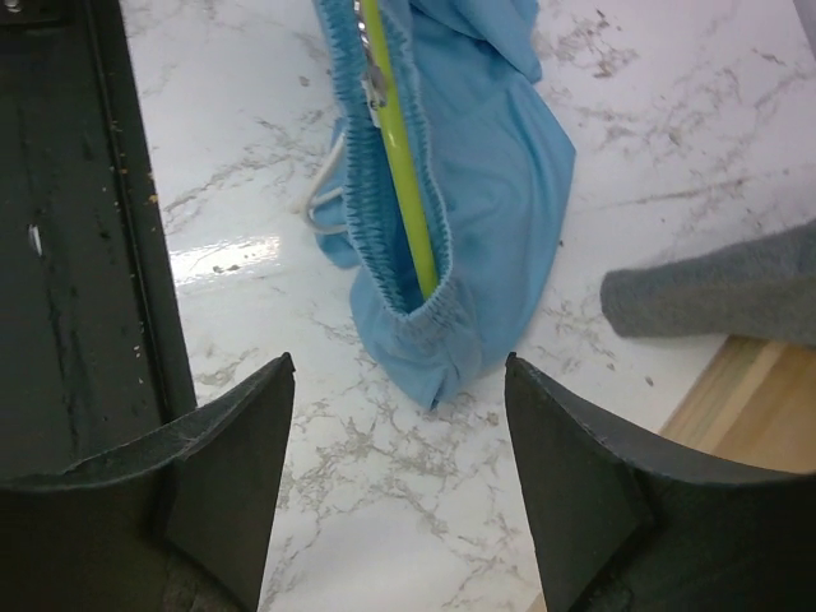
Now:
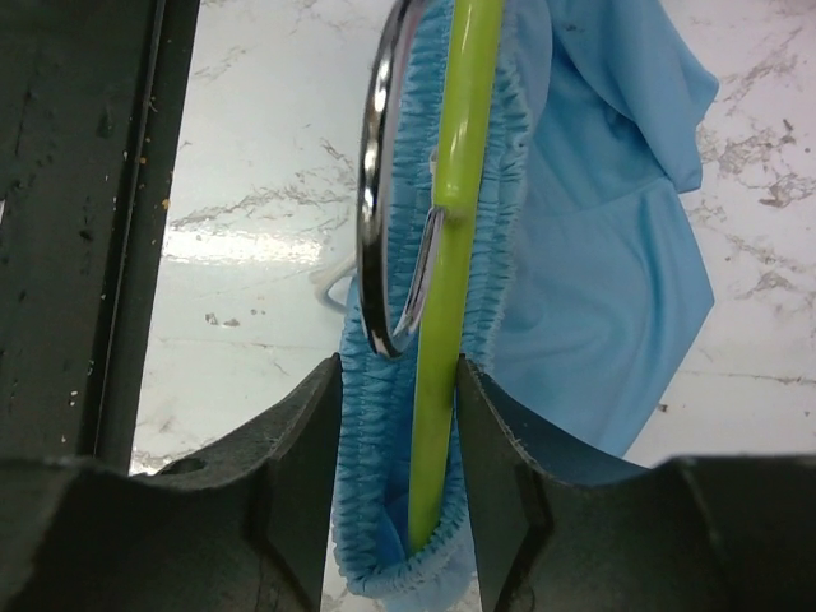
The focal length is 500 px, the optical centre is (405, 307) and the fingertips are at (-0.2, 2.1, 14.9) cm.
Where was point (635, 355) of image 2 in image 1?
[532, 207]
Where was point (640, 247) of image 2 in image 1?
[514, 128]
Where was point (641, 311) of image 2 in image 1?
[527, 174]
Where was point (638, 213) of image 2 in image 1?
[506, 103]
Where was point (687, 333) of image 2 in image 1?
[564, 182]
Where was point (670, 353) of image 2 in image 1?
[556, 201]
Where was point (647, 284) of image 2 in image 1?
[525, 154]
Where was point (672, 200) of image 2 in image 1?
[527, 88]
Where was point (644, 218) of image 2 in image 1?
[511, 106]
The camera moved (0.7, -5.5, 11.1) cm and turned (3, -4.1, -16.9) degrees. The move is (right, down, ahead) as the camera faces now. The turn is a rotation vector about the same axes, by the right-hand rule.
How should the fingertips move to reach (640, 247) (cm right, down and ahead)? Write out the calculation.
Same point in image 1: (514, 128)
Lens distortion: small
Without the rotation = (514, 128) rotated by (-3, 4.1, 16.9) degrees = (594, 198)
Parallax in y = 198 - 247 = -49 px
Pixels from centre = 198 - 307 = -109 px
Depth = (focal length × move down - pixels from centre × move ahead) / parallax = (500 × (-5.5) - (-109) × 11.1) / (-49) = (-2750 - (-1209.9)) / (-49) = -1540.1 / (-49) = 31.4 cm
Right of the camera ≈ 14.9 cm
Down from the camera ≈ -3.7 cm
From the fingertips = (right, down, depth) - fingertips = (14.9, -3.7, 31.4) - (-0.2, 2.1, 14.9) = (15.1, -5.8, 16.5) cm
Between the fingers? no
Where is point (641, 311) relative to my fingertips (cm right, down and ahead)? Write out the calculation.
Same point in image 1: (527, 174)
Lens distortion: small
Without the rotation = (527, 174) rotated by (-3, 4.1, 16.9) degrees = (594, 245)
Parallax in y = 245 - 311 = -66 px
Pixels from centre = 245 - 307 = -62 px
Depth = (focal length × move down - pixels from centre × move ahead) / parallax = (500 × (-5.5) - (-62) × 11.1) / (-66) = (-2750 - (-688.2)) / (-66) = -2061.8 / (-66) = 31.2 cm
Right of the camera ≈ 14.9 cm
Down from the camera ≈ 0.3 cm
From the fingertips = (right, down, depth) - fingertips = (14.9, 0.3, 31.2) - (-0.2, 2.1, 14.9) = (15.1, -1.8, 16.3) cm
Between the fingers? no
